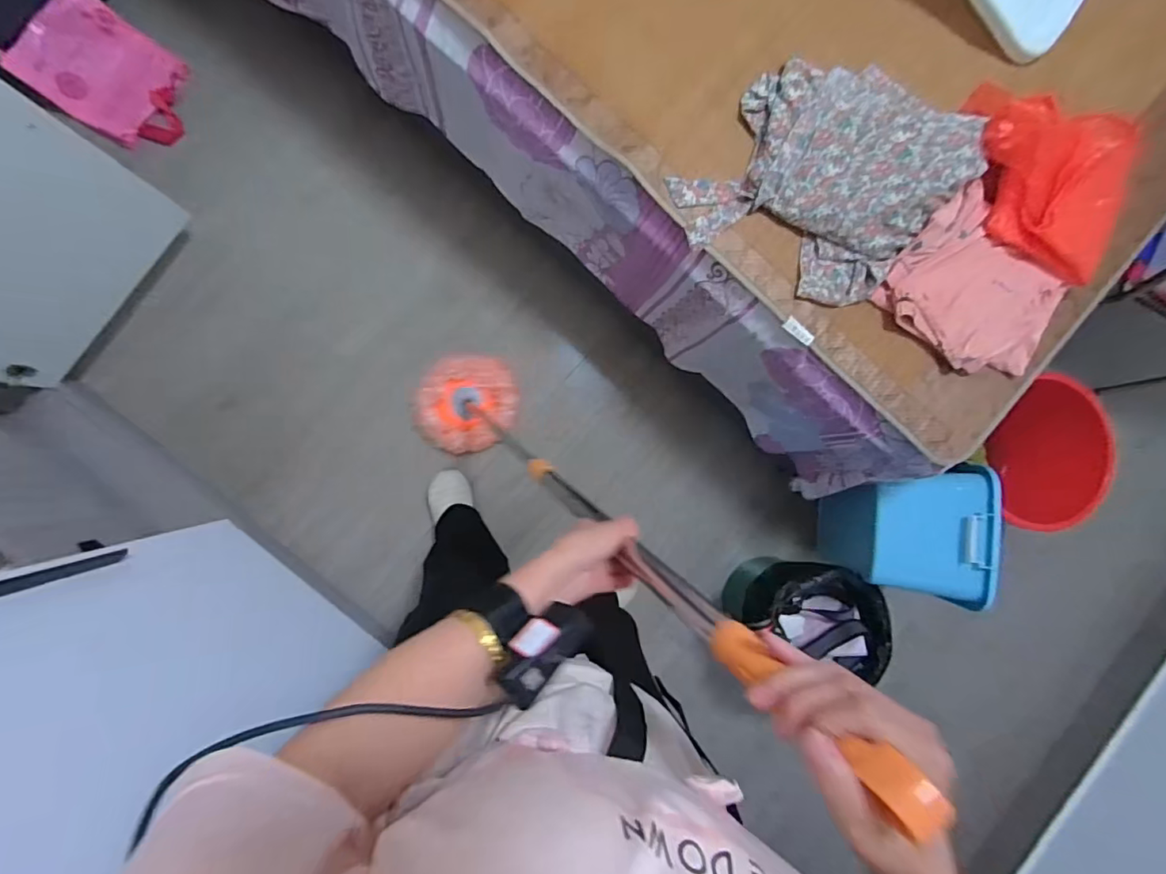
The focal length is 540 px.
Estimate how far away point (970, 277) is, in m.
0.788
